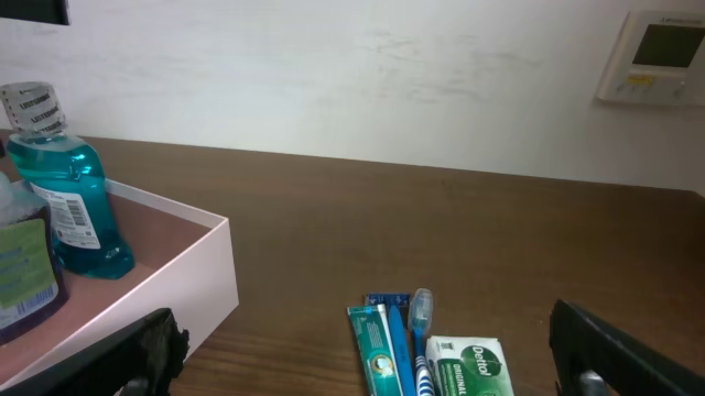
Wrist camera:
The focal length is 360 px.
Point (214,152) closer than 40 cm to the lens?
no
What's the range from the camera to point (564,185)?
60.6 cm
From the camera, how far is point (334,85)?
58.0 cm
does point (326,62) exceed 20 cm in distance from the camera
yes
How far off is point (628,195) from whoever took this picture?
59.3 cm
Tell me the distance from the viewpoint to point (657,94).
54.9 cm
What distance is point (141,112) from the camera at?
62.3 cm
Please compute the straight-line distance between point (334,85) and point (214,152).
23.9 cm
